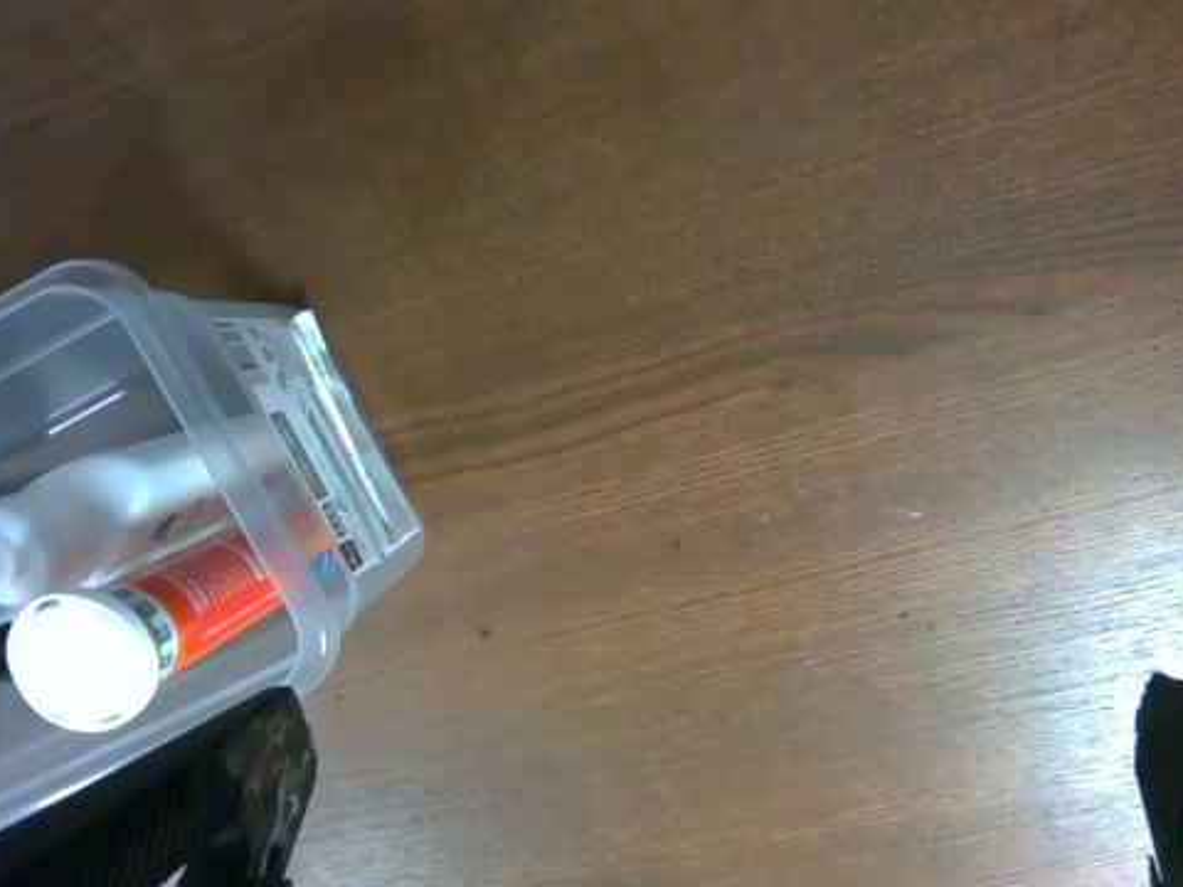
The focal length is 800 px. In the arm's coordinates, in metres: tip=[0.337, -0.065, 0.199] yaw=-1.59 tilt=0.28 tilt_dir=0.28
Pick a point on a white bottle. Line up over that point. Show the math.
White bottle: pixel (121, 506)
Where the gripper would land: (742, 444)
Offset right in the picture ≈ -0.169 m
Offset up in the picture ≈ -0.004 m
Picture right, in the arm's axes = (cos(yaw), sin(yaw)) = (cos(-1.59), sin(-1.59)) = (-0.019, -1.000)
Picture up, in the arm's axes = (-sin(yaw), cos(yaw)) = (1.000, -0.019)
Move = offset right × picture right + offset up × picture up = -0.169 × (-0.019, -1.000) + (-0.004) × (1.000, -0.019) = (-0.001, 0.169) m
New position = tip + move = (0.337, -0.065) + (-0.001, 0.169) = (0.336, 0.104) m
Length of the move = √((-0.001)² + 0.169²) = 0.169 m
Lined up already (within 0.02 m)? 0.169 ≥ 0.02, so no
